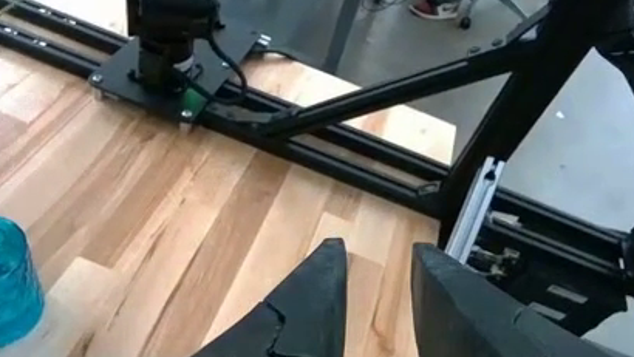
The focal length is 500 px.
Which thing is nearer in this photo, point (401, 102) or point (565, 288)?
point (401, 102)

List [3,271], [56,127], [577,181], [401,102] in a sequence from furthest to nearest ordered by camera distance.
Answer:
[577,181] → [56,127] → [401,102] → [3,271]

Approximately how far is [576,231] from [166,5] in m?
0.53

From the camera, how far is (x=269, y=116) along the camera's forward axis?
578 millimetres

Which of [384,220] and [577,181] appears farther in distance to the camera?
[577,181]

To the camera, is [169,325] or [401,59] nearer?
[169,325]

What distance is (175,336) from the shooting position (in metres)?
0.42

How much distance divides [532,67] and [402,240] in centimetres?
23.1

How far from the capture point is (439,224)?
0.58 metres

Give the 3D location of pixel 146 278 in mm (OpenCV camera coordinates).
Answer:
(-150, 89, 448)

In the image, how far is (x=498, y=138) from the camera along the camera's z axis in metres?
0.47

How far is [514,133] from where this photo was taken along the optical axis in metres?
0.46

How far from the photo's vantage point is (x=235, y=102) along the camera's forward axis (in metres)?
0.60

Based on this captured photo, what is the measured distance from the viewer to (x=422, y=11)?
103.71 inches

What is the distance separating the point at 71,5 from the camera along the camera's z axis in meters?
0.68

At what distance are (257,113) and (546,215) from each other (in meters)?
0.37

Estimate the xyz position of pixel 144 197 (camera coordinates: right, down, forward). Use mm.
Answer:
(-171, 18, 506)

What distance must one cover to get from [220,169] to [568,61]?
0.36 m

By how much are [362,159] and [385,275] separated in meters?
0.16

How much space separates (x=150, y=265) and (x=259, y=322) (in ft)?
1.37

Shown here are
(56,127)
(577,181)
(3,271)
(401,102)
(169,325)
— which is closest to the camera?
(3,271)

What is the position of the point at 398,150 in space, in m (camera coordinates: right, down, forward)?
(0.101, -0.035, 0.618)

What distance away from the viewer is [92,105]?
0.57 meters
